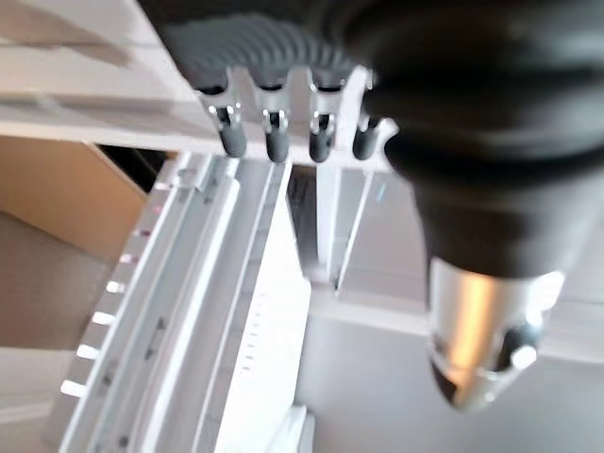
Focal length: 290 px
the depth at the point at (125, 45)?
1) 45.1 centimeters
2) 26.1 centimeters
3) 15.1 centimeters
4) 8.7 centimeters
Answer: 3
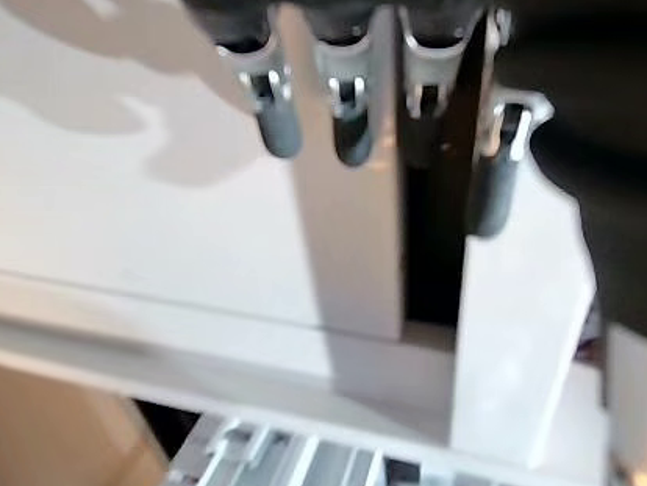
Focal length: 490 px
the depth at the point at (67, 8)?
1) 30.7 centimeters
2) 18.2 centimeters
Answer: 2
